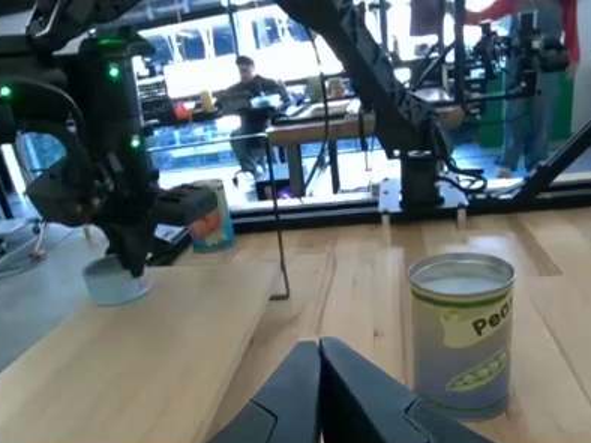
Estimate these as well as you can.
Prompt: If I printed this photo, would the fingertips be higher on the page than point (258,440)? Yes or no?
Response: yes

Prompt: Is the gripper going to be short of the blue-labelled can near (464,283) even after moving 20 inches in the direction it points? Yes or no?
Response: no

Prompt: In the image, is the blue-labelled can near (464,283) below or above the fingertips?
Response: above

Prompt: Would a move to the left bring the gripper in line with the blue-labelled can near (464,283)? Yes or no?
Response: no

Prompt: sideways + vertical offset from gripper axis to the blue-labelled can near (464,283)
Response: 4.5 inches right, 2.2 inches down

